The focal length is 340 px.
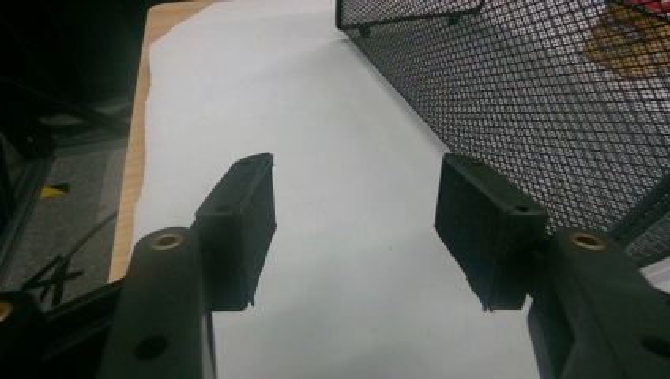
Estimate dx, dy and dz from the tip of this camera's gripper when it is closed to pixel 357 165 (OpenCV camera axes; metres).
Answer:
(0.010, -0.011, 0.116)

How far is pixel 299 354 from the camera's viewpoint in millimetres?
142

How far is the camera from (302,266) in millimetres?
172

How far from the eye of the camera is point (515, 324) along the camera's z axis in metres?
0.151

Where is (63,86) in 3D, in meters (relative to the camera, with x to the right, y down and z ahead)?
(-0.993, -0.380, 1.244)

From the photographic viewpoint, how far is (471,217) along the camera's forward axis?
3.66 inches

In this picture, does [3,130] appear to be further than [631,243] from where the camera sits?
Yes

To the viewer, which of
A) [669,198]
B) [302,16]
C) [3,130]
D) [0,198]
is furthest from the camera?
[3,130]

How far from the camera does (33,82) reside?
3.878 feet

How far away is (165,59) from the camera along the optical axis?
0.328 meters

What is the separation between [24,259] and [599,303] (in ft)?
4.240

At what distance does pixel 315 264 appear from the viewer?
0.172 m

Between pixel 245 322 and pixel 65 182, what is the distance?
1336 mm

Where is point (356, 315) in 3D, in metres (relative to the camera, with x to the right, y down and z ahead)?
(0.009, 0.056, 0.154)

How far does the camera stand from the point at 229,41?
0.354m

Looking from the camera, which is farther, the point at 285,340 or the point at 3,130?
the point at 3,130

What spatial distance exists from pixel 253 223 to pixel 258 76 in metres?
0.246

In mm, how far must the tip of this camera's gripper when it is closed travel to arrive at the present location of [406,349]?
84

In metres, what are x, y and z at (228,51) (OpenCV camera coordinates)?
(-0.106, -0.137, 0.339)

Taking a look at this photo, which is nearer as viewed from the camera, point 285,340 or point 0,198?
point 285,340

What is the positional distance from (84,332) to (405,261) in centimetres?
13.7

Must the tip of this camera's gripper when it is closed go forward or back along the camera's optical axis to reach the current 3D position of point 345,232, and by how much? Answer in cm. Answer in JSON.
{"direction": "forward", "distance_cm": 7.8}

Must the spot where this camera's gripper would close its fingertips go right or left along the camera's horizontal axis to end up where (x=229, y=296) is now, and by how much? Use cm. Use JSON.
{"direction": "left", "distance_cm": 3.0}

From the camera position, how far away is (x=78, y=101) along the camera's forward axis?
129.6cm

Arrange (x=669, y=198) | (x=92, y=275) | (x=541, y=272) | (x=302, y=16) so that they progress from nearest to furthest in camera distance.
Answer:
(x=541, y=272), (x=669, y=198), (x=302, y=16), (x=92, y=275)

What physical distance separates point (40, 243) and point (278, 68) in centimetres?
108.2

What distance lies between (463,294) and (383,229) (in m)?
0.051
